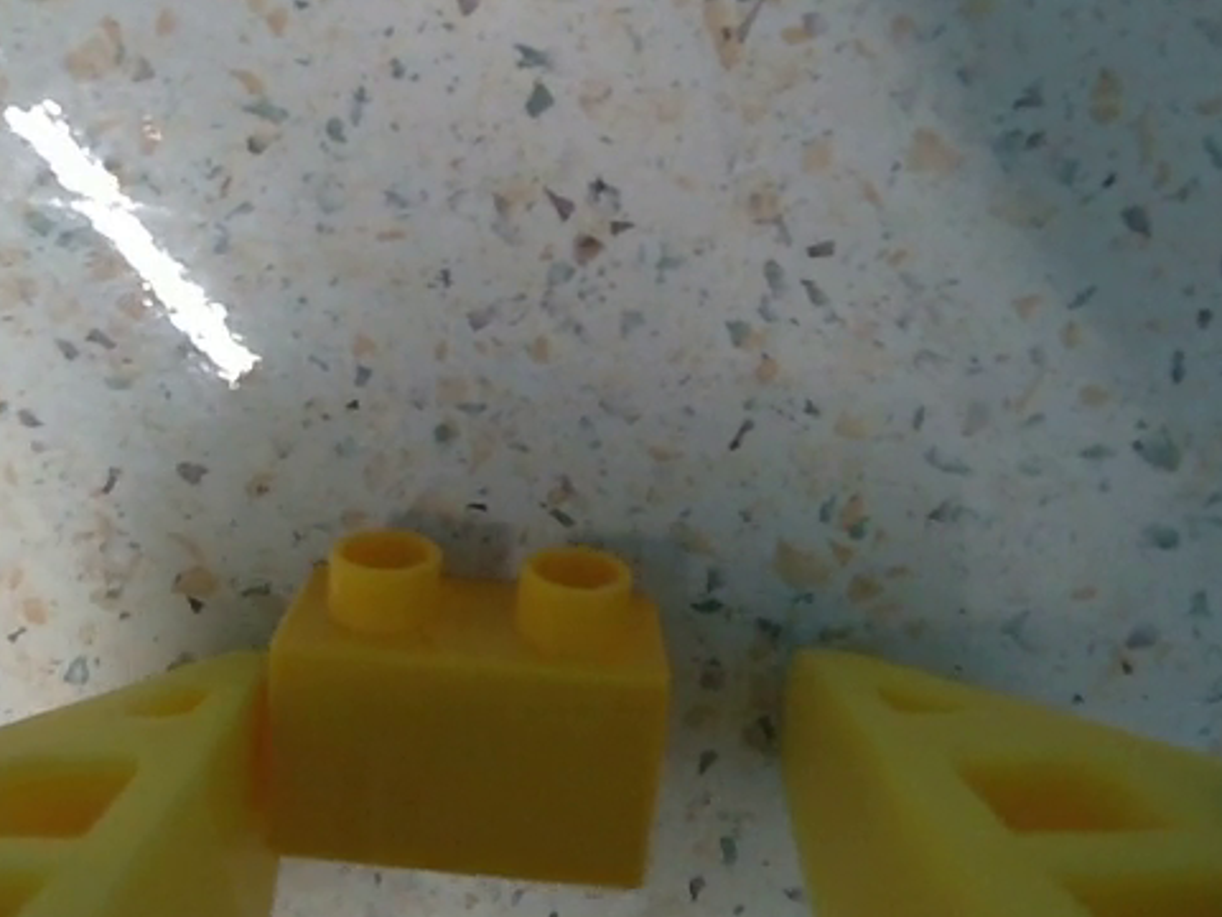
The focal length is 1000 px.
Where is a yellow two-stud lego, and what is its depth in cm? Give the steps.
Pixel: (467, 727)
Edges: (267, 686), (665, 725)
Apparent span = sqrt((665 - 267)**2 + (725 - 686)**2) = 400 px
Physical span ~ 3.1 cm
Depth = focal length * physical span / apparent span = 1000 * 3.1 / 400 = 7.8 cm
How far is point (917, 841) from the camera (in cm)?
6.2
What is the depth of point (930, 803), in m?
0.063
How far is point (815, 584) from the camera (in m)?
0.091
